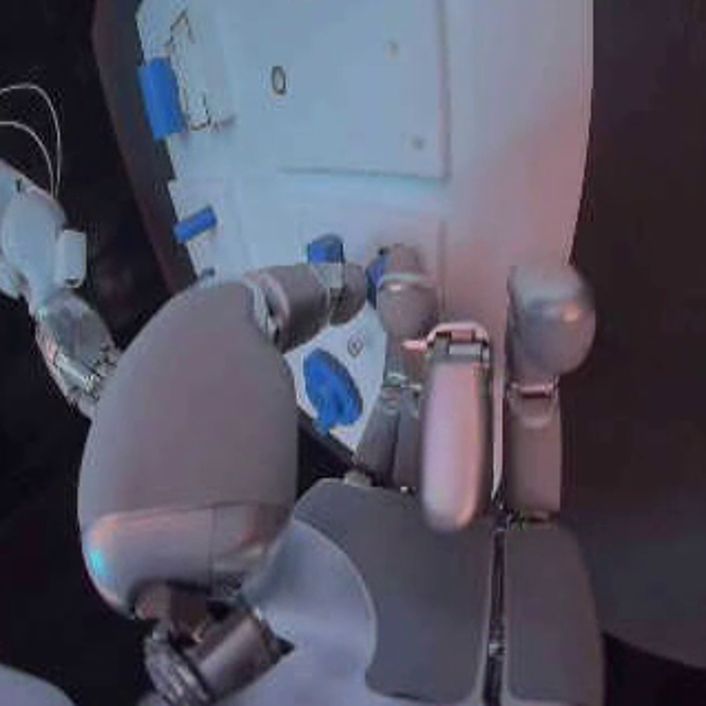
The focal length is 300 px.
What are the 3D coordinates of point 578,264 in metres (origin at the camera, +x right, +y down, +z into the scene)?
(0.088, -0.025, 0.096)

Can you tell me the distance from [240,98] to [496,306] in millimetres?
184

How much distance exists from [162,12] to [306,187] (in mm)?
220

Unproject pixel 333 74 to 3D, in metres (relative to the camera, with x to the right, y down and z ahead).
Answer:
(-0.008, -0.098, 0.109)

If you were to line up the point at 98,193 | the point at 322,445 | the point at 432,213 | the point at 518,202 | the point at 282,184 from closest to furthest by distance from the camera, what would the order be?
1. the point at 518,202
2. the point at 432,213
3. the point at 282,184
4. the point at 322,445
5. the point at 98,193

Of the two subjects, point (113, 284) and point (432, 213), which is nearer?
point (432, 213)

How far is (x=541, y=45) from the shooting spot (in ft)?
0.21

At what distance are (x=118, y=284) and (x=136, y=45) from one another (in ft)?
1.64

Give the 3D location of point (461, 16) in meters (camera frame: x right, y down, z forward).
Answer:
(0.039, -0.090, 0.072)

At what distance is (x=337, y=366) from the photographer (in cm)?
23.4

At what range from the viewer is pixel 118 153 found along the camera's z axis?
474 mm

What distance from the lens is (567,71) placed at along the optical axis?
0.210 feet

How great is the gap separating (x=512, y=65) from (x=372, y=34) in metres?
0.05

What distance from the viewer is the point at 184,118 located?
20.9 centimetres

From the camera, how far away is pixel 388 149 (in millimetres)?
114

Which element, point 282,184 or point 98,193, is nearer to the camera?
point 282,184

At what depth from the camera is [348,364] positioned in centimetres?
23.0

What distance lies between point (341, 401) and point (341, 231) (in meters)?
0.12

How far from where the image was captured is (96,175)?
1.519 feet

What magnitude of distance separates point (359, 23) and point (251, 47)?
8.1 centimetres

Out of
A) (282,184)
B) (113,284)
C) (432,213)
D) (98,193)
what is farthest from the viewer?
(113,284)

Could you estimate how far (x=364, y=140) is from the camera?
0.12m
